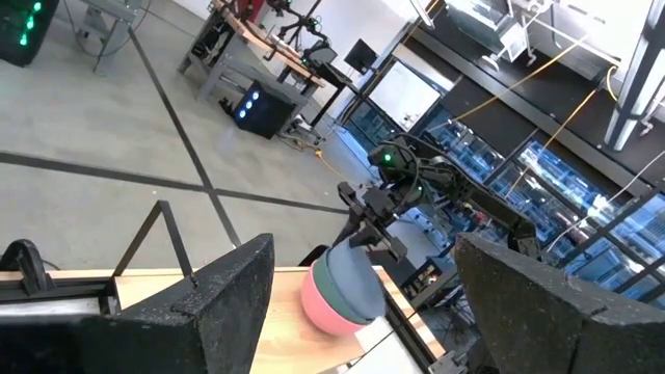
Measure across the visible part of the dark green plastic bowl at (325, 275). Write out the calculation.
Real size ≈ 11.9 cm
Edges: (318, 260), (354, 322)
Apparent size = √((354 - 318)² + (322 - 260)²) = 72 px
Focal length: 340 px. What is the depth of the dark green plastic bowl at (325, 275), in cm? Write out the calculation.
Distance from the camera = focal length × real size / apparent size = 340 × 11.9 / 72 = 56.2 cm
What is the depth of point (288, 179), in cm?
323.8
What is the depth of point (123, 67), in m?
2.702
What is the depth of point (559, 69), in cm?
399.3
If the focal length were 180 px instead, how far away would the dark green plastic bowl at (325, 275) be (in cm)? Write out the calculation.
Distance from the camera = focal length × real size / apparent size = 180 × 11.9 / 72 = 29.8 cm
